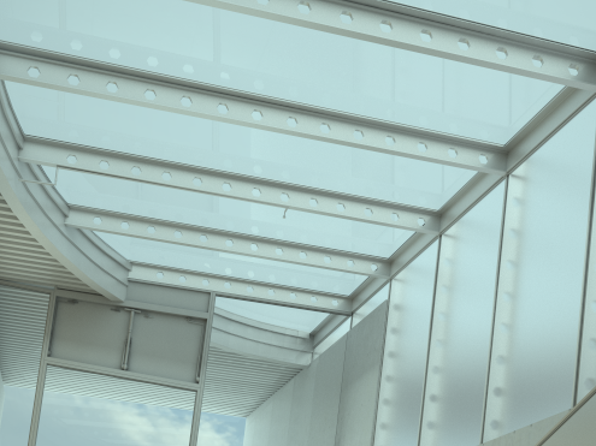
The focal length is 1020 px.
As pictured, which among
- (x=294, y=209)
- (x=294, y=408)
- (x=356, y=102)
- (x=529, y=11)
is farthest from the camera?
(x=294, y=408)

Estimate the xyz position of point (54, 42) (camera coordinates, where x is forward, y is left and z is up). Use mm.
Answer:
(8986, 1876, 1310)

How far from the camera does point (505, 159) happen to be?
997 centimetres

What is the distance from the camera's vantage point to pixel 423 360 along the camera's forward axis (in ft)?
36.4

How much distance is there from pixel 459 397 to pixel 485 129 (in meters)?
2.41

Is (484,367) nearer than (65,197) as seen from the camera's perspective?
Yes

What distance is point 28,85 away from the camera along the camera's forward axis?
9710 mm

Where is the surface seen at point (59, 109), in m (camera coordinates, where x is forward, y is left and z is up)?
(10.08, 2.11, 0.92)

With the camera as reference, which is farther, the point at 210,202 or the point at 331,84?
the point at 210,202

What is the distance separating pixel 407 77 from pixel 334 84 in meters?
0.63

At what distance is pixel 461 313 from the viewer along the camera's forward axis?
1025 centimetres

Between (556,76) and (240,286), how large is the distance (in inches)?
273

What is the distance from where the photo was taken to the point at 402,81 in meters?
9.01

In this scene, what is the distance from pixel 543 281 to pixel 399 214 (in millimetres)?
3122

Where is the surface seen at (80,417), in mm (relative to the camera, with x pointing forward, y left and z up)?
(13215, 2802, -2436)

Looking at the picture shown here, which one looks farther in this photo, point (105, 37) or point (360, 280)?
point (360, 280)

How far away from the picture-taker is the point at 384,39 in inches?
315

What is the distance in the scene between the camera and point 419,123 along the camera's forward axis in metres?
9.66

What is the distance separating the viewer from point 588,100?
28.0 ft

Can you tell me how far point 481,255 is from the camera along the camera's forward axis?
398 inches

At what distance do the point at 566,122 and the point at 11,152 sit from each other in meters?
5.06

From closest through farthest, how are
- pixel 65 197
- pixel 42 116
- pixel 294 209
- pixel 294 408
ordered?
pixel 42 116, pixel 294 209, pixel 65 197, pixel 294 408

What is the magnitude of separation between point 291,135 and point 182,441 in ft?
17.8
